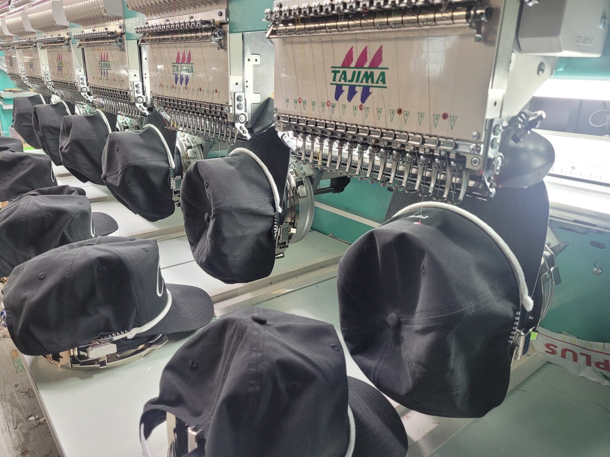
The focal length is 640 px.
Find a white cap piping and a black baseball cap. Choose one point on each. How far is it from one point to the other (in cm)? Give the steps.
White cap piping: pixel (491, 234), depth ≈ 54.5 cm
Black baseball cap: pixel (432, 309), depth ≈ 51.5 cm
Difference across the image ≈ 8.2 cm
Depth difference = 54.5 - 51.5 = 3.0 cm
Total distance = √(difference across the image² + depth difference²) = √(8.2² + 3.0²) = 8.7 cm
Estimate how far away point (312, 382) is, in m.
0.49
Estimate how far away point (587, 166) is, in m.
0.71
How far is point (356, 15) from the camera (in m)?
0.61
